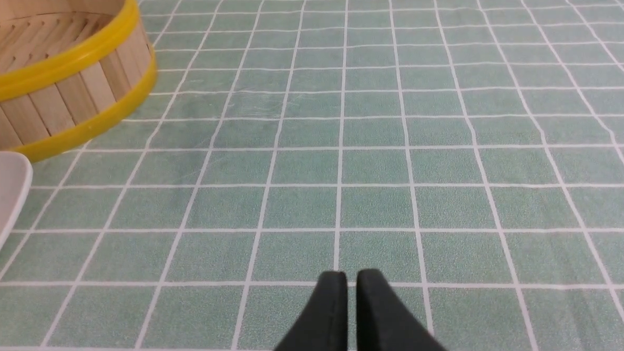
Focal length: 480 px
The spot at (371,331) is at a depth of 3.4 inches.
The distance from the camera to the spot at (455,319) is 9.5 inches.
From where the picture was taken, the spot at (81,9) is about 19.4 inches away.
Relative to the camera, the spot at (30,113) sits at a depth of 13.5 inches.
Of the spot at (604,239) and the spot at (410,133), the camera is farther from the spot at (410,133).
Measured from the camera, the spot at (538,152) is 13.1 inches away.
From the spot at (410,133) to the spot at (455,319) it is 6.3 inches.
